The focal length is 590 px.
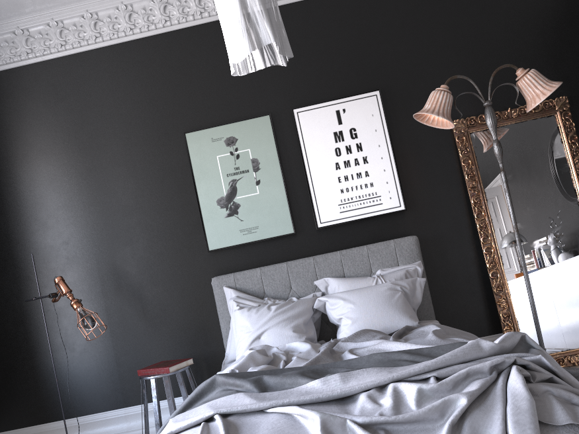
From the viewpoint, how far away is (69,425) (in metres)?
5.10

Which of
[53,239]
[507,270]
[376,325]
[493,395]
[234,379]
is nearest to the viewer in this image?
[493,395]

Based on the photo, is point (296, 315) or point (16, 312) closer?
point (296, 315)

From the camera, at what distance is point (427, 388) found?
98.5 inches

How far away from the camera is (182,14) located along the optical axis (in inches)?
206

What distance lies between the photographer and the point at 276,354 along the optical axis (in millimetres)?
3669

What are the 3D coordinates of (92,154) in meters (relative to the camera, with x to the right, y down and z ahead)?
(-1.76, -0.56, 5.24)

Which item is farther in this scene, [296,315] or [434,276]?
[434,276]

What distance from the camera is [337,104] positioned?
16.8 feet

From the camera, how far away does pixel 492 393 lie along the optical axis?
243 centimetres

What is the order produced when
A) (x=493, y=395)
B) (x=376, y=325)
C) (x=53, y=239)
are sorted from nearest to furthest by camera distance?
(x=493, y=395)
(x=376, y=325)
(x=53, y=239)

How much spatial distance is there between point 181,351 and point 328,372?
2.44 meters

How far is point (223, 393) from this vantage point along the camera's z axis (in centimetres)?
297

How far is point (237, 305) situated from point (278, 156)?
1350mm

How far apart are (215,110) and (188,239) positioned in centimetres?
117

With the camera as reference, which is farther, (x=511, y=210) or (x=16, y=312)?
(x=16, y=312)

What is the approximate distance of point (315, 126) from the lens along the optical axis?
5.12 meters

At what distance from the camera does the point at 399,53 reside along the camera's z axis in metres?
5.17

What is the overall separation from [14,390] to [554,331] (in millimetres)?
4683

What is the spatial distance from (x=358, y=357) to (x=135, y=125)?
10.3 feet

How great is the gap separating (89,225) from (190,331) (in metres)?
1.31

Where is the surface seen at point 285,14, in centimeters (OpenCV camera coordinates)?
(-4, -179, 523)

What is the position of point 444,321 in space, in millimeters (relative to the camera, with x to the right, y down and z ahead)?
(1328, 900, 5036)
